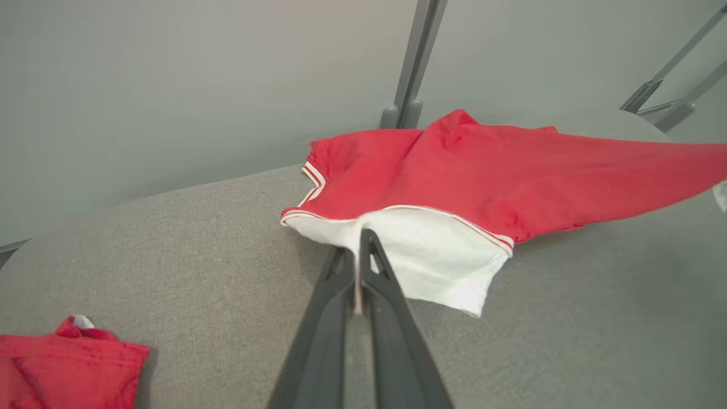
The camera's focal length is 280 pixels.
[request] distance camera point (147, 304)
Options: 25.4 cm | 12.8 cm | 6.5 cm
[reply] 25.4 cm
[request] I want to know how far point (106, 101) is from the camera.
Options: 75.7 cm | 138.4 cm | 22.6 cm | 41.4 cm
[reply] 41.4 cm
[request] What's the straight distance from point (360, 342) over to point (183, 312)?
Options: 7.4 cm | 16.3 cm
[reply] 16.3 cm
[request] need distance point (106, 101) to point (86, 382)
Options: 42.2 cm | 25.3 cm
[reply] 42.2 cm
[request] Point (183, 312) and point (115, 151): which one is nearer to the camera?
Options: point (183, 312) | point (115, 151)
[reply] point (183, 312)
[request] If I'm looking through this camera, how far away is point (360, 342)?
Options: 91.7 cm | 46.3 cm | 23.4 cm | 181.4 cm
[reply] 23.4 cm
